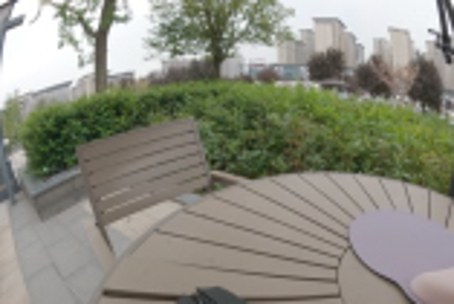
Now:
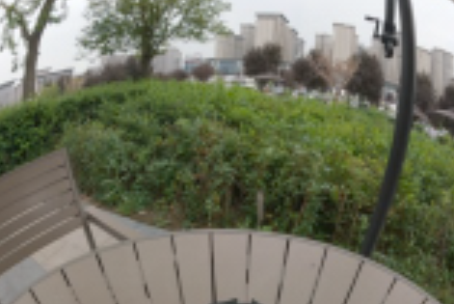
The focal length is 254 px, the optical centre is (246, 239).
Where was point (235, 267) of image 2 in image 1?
[379, 191]
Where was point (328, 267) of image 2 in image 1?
[433, 199]
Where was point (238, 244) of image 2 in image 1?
[374, 181]
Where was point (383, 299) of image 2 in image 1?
out of view
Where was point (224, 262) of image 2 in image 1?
[370, 187]
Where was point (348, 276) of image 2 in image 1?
[446, 205]
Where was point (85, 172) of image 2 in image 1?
hidden
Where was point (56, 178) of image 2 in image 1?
[184, 141]
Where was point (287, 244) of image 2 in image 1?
[405, 186]
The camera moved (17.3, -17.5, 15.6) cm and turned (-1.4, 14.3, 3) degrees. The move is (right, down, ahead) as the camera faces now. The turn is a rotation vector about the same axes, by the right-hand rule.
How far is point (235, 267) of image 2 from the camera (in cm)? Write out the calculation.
Same point in image 1: (379, 191)
Lens distortion: too large to triangulate
Estimated depth ~ 39.2 cm
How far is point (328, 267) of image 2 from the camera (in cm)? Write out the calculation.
Same point in image 1: (433, 199)
Lens distortion: too large to triangulate
Estimated depth ~ 40.8 cm
